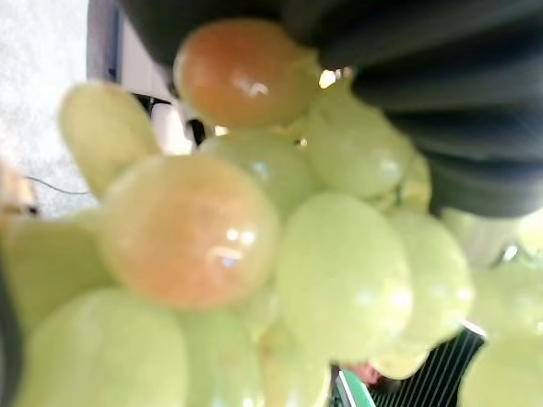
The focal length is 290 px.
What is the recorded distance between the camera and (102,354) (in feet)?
0.27

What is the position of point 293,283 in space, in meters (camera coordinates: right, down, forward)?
(0.006, 0.022, 0.078)

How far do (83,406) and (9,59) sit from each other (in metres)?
1.22

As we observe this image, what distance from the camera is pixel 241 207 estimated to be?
7.6 cm

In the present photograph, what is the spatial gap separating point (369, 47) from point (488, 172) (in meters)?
0.04

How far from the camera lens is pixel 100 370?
81 millimetres

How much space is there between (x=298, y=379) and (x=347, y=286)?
3.4 centimetres

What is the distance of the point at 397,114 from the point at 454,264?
4.1cm

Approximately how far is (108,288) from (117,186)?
2.9 cm

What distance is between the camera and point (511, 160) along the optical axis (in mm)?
62

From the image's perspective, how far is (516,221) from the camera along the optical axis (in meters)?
0.07

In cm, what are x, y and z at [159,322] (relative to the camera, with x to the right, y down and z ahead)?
(-3.1, 3.3, 7.8)

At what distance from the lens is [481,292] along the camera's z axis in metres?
0.08

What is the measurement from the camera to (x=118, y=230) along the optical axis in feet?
0.26

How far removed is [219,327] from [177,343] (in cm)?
1.2

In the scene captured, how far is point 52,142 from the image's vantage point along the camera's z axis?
1128 mm

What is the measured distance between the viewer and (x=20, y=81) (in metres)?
0.94

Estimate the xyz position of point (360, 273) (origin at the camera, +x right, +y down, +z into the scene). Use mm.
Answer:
(23, 18, 73)
